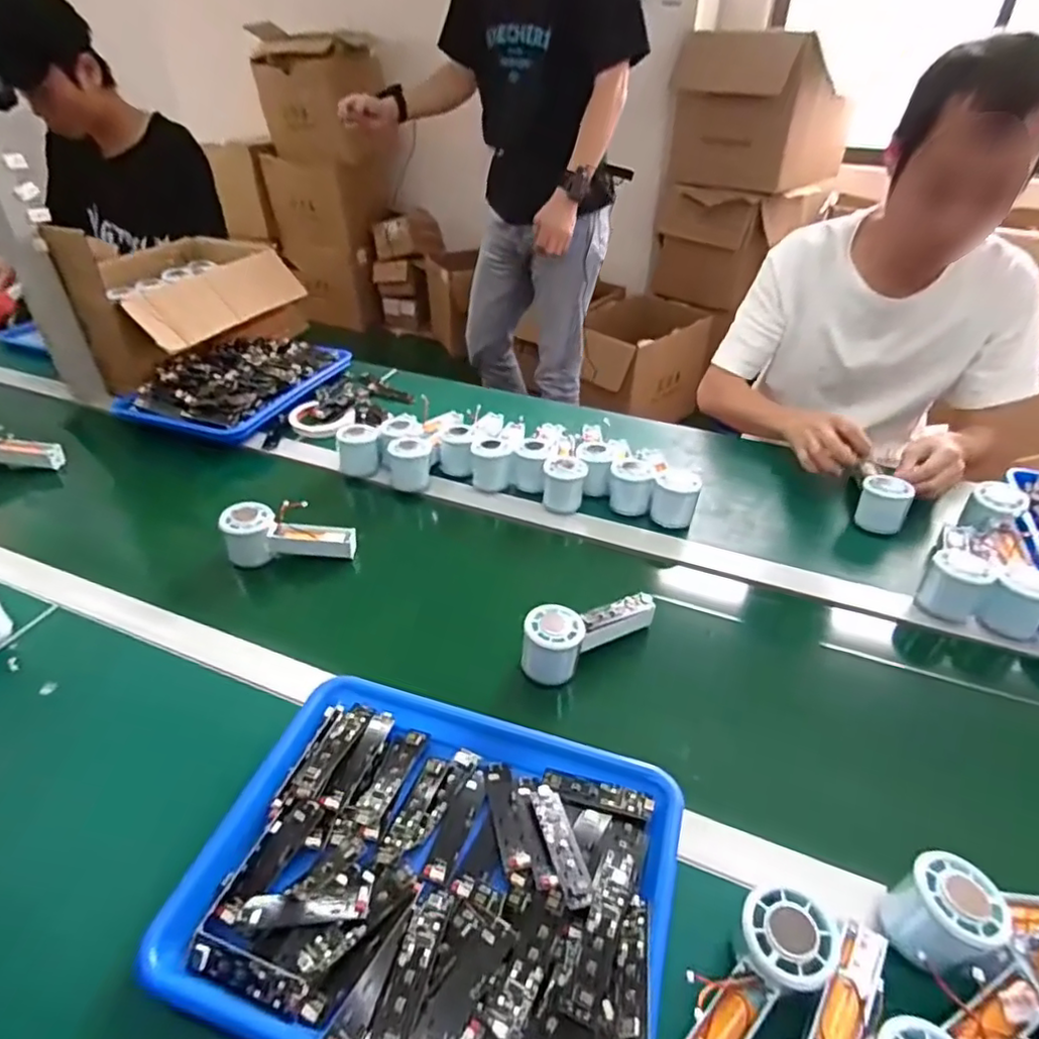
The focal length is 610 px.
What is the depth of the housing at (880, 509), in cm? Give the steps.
Edges: (891, 475), (877, 535)
Real span ~ 7.9 cm
Span in pixels = sqrt((891 - 877)**2 + (535 - 475)**2) = 62 px
Distance from the camera = focal length * real span / span in pixels = 610 * 7.9 / 62 = 77.7 cm
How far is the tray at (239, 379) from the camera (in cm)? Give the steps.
Edges: (123, 419), (348, 350)
Real span ~ 41.4 cm
Span in pixels = sqrt((348 - 123)**2 + (419 - 350)**2) = 235 px
Distance from the camera = focal length * real span / span in pixels = 610 * 41.4 / 235 = 107.5 cm
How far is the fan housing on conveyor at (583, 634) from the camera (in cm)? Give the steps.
Edges: (522, 638), (651, 623)
Real span ~ 13.5 cm
Span in pixels = sqrt((651 - 522)**2 + (638 - 623)**2) = 130 px
Distance from the camera = focal length * real span / span in pixels = 610 * 13.5 / 130 = 63.3 cm
